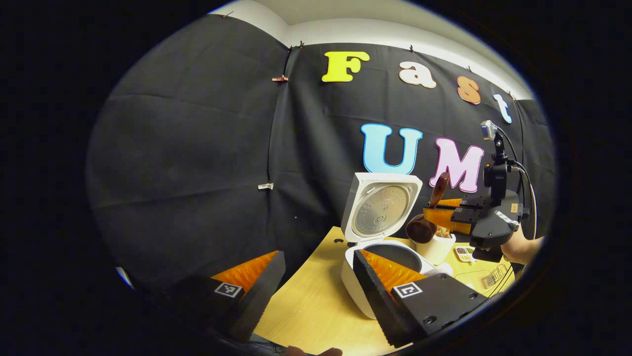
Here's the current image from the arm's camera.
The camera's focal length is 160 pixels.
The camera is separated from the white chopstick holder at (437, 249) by 43.0 cm.
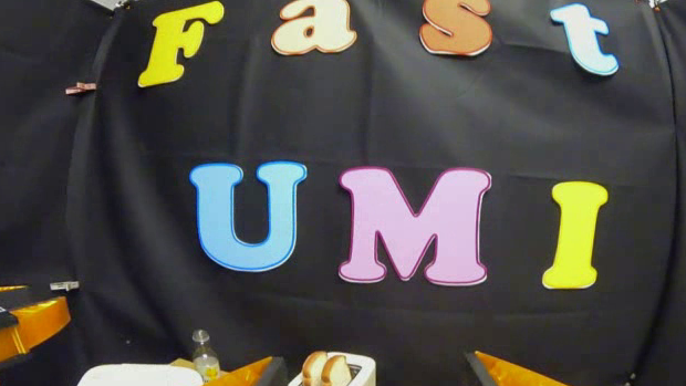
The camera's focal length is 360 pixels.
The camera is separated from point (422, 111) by 84.7 cm.
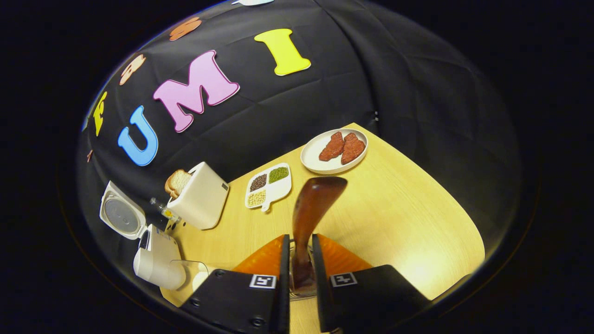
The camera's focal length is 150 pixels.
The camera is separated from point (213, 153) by 59.9 cm.
